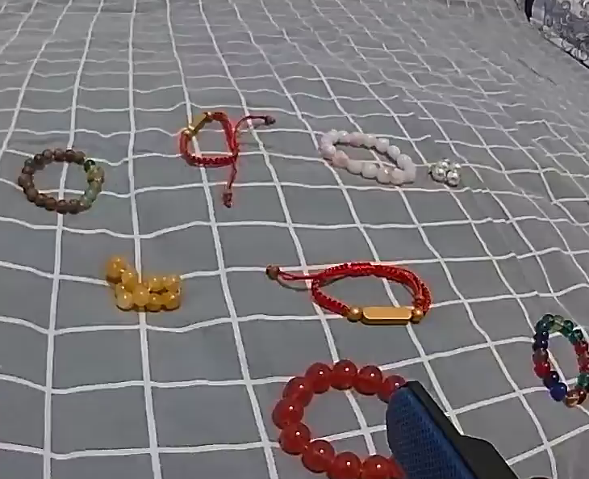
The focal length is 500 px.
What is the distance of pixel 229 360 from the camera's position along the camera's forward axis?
242 millimetres

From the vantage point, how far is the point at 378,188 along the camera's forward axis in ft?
1.225

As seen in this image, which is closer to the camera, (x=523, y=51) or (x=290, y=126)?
(x=290, y=126)

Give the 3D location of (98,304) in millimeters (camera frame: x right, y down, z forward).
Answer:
(-105, 35, 252)

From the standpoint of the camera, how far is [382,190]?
1.228 feet

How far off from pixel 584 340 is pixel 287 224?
0.229 m

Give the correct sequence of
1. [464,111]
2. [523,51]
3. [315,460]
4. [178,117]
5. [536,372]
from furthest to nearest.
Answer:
1. [523,51]
2. [464,111]
3. [178,117]
4. [536,372]
5. [315,460]

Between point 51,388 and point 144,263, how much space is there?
0.097 m

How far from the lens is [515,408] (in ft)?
0.810

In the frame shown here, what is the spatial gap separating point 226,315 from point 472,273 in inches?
6.90

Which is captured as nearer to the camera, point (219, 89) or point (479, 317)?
point (479, 317)

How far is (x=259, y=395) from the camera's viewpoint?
23.0 centimetres

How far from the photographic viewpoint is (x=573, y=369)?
0.935 feet

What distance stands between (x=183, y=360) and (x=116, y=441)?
56mm

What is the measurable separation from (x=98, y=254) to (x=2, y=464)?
0.458 feet

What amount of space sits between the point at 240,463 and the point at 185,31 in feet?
1.739

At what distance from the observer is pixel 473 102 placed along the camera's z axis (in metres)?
0.555

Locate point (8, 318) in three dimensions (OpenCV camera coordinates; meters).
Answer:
(-0.145, 0.041, 0.223)

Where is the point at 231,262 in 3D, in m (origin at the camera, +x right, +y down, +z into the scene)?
(-0.037, 0.014, 0.289)

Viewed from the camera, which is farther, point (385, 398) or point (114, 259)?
point (114, 259)

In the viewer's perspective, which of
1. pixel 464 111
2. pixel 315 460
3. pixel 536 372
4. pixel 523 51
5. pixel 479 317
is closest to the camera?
pixel 315 460

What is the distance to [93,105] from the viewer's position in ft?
1.261

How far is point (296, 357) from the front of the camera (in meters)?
0.251
